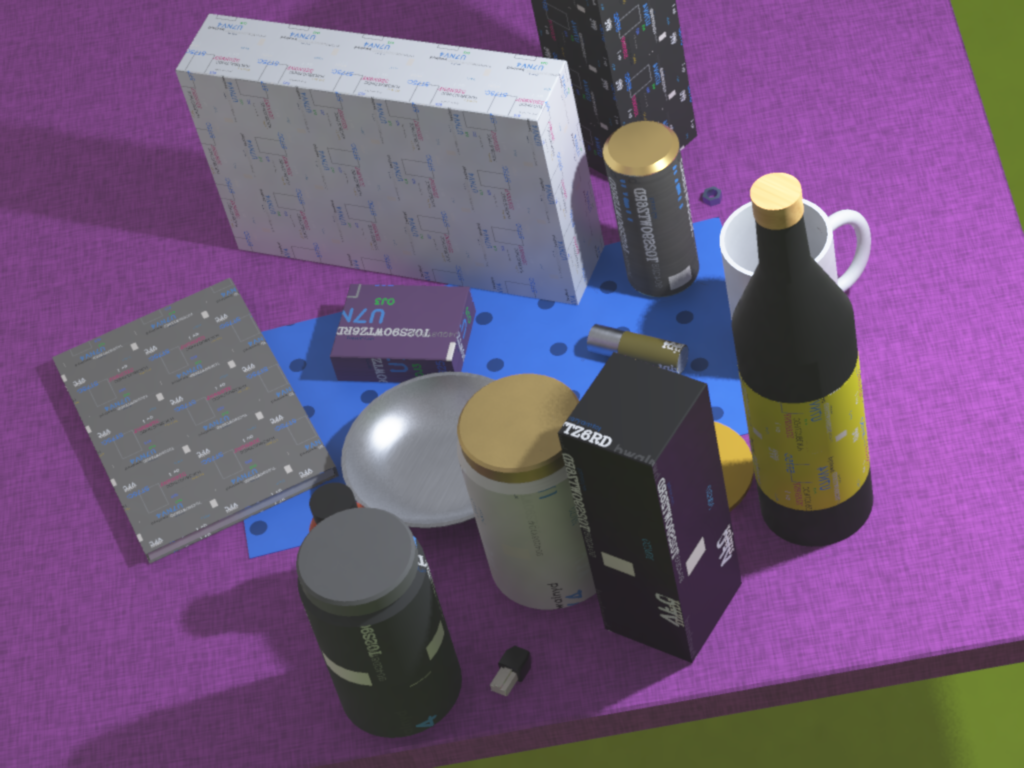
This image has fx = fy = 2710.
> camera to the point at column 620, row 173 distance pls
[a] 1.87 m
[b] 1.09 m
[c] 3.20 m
[a]
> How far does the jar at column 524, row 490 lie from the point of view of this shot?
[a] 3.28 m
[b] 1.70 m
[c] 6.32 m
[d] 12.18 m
[b]
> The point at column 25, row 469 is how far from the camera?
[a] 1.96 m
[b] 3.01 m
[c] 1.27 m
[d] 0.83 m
[a]
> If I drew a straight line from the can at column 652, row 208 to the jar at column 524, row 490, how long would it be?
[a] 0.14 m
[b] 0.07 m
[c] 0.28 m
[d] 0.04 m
[c]
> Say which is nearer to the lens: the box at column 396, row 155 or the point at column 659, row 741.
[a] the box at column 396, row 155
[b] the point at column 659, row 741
[a]
